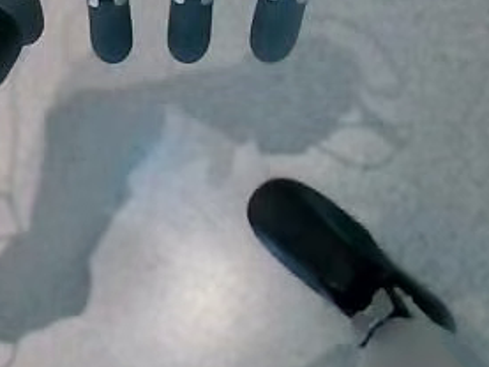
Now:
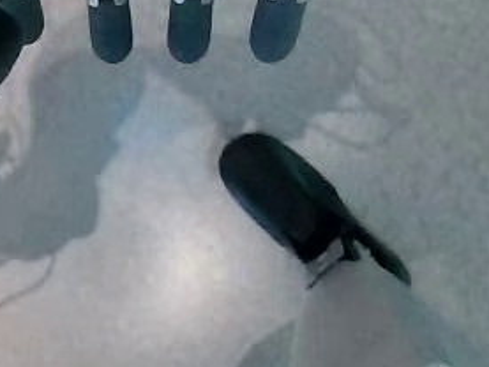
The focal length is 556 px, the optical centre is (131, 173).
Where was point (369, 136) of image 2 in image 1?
[399, 177]
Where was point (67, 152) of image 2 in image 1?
[92, 207]
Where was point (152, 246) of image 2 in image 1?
[184, 298]
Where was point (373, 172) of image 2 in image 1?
[406, 212]
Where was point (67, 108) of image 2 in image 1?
[90, 163]
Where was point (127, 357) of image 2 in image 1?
out of view
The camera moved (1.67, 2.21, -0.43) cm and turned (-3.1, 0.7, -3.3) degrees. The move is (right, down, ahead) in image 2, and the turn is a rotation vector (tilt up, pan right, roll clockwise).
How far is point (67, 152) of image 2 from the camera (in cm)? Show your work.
Same point in image 1: (92, 207)
Lens distortion: small
Corrected for the turn = (92, 207) rotated by (3.1, -0.7, 3.3) degrees = (84, 174)
Shift in y = 174 - 152 = 22 px
Pixels from centre = 174 - 173 = 1 px
Depth = (focal length * move down - pixels from centre * move ahead) / shift = (556 * 2.21 - 1 * (-0.43)) / 22 = (1228.76 - (-0.43)) / 22 = 1229.19 / 22 = 55.9 cm
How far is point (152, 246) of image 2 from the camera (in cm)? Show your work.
Same point in image 1: (184, 298)
Lens distortion: small
Corrected for the turn = (184, 298) rotated by (3.1, -0.7, 3.3) degrees = (170, 269)
Shift in y = 269 - 246 = 23 px
Pixels from centre = 269 - 173 = 96 px
Depth = (focal length * move down - pixels from centre * move ahead) / shift = (556 * 2.21 - 96 * (-0.43)) / 23 = (1228.76 - (-41.28)) / 23 = 1270.04 / 23 = 55.2 cm
